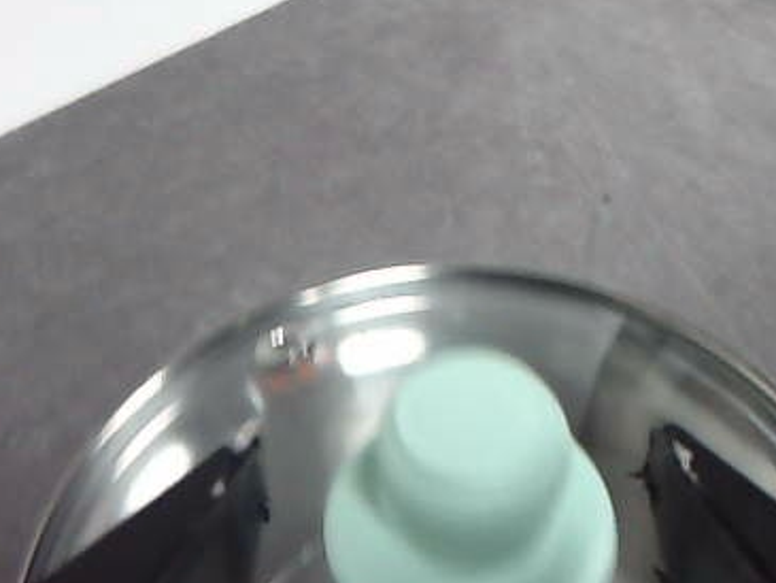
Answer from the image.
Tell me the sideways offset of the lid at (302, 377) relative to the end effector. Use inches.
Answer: left by 1.5 inches
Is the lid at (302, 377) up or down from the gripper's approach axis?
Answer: down
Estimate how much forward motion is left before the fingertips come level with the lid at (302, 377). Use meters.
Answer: 0.098 meters
